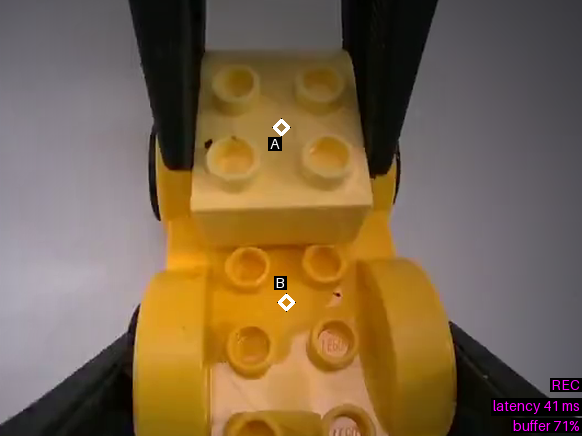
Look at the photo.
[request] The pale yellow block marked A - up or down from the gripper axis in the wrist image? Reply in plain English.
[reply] Aiming the end effector at the pale yellow block marked A requires, in the camera image, a move up.
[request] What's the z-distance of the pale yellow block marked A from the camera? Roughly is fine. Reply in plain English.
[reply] The pale yellow block marked A lies at roughly 8 cm from the camera.
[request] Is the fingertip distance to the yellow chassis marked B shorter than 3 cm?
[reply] Yep
